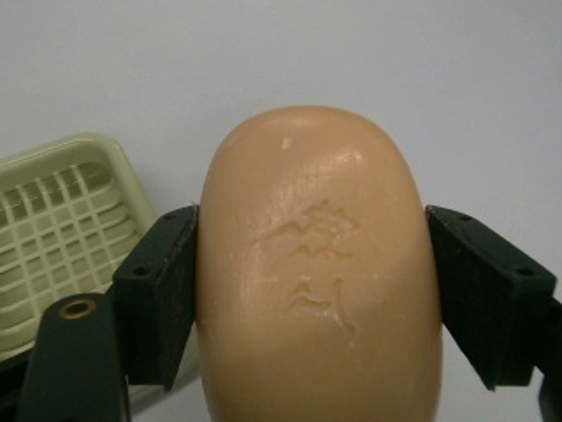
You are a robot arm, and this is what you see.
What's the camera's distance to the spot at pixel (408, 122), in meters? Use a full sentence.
Along the camera's viewing axis, the spot at pixel (408, 122) is 0.250 meters out.
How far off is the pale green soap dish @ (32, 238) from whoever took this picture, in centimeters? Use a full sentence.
From the lens, the pale green soap dish @ (32, 238) is about 17.3 centimeters away.
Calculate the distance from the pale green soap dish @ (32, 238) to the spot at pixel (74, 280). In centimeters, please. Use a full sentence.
The 3D distance between the pale green soap dish @ (32, 238) and the spot at pixel (74, 280) comes to 3.2 centimeters.
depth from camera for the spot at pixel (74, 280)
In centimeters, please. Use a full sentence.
The estimated depth of the spot at pixel (74, 280) from the camera is 16.4 centimeters.
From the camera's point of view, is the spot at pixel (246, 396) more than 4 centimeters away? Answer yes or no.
yes
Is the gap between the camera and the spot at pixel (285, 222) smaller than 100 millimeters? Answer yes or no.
yes
